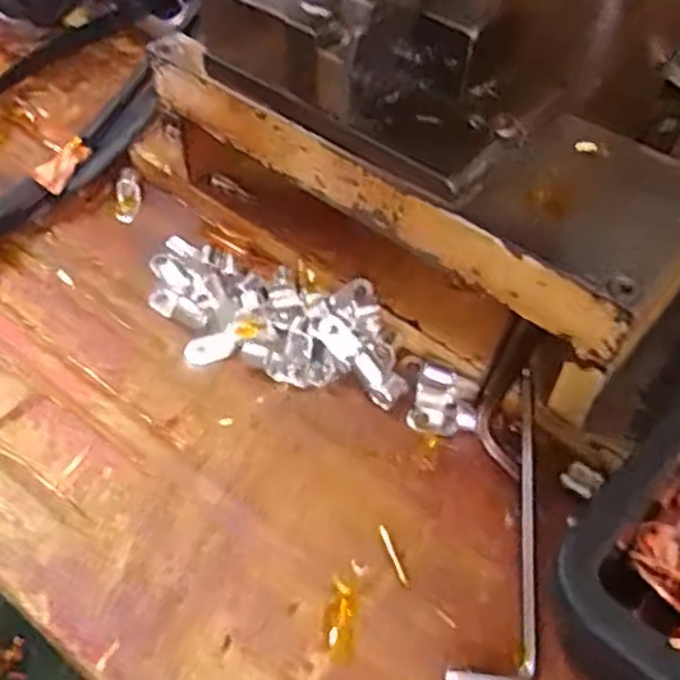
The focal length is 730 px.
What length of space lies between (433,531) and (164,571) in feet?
0.322

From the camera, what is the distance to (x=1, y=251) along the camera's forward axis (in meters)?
0.356

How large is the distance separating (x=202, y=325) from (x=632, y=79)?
0.205 metres

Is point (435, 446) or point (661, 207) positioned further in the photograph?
point (435, 446)

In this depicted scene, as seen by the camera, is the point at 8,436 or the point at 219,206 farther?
the point at 219,206

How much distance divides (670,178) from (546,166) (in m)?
0.046

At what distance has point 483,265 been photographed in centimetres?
26.0

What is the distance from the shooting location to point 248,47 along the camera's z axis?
0.940 feet

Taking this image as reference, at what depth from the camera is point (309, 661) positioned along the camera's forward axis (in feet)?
0.780

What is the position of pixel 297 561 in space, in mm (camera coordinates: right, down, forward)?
(-15, 79, 259)

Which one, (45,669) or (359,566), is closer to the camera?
(359,566)

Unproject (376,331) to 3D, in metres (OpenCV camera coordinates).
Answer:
(0.016, -0.004, 0.319)

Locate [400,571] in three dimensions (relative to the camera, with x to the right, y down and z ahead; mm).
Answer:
(22, 83, 258)

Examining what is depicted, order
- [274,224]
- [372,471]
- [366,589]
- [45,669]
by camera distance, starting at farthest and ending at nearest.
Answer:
1. [45,669]
2. [274,224]
3. [372,471]
4. [366,589]

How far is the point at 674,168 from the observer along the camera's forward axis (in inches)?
10.85

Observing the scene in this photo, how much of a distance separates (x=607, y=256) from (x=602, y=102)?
8.1 cm

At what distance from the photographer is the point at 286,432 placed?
295 mm

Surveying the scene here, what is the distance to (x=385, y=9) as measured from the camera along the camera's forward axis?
0.256 meters

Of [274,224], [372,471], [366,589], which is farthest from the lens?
[274,224]

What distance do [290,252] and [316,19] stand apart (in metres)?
0.112

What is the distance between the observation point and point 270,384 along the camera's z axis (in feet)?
1.016

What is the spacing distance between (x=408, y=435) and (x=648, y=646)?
0.417ft

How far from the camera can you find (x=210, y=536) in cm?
26.5
